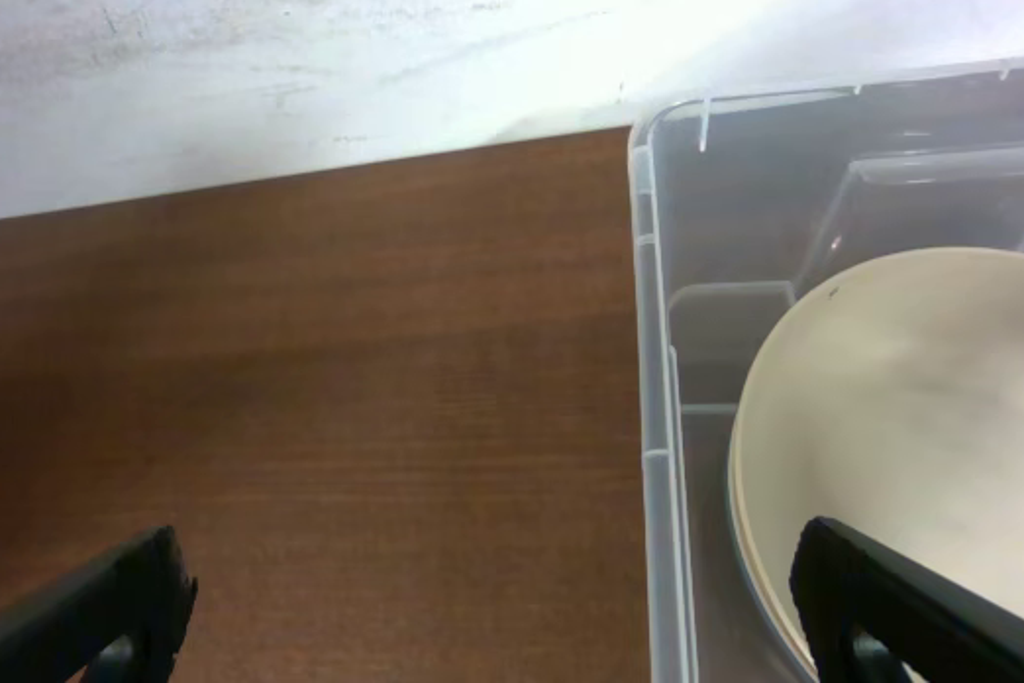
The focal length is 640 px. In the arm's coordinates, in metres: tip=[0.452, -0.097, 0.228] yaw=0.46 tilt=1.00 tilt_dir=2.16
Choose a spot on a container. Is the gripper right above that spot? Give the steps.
Container: at (799, 181)
Spot straight below the gripper: (593, 655)
Gap right in the picture ≈ 0.109 m
Gap up in the picture ≈ 0.185 m
Picture right, in the arm's axes = (cos(yaw), sin(yaw)) = (cos(0.46), sin(0.46)) = (0.896, 0.444)
Picture up, in the arm's axes = (-sin(yaw), cos(yaw)) = (-0.444, 0.896)
Move = gap right · picture right + gap up · picture up = 0.109 · (0.896, 0.444) + 0.185 · (-0.444, 0.896) = (0.016, 0.214) m
Target = tip + move = (0.452, -0.097) + (0.016, 0.214) = (0.468, 0.117) m
Distance to move = √(0.016² + 0.214²) = 0.215 m
Lined up (within 0.02 m)? 0.215 ≥ 0.02, so no
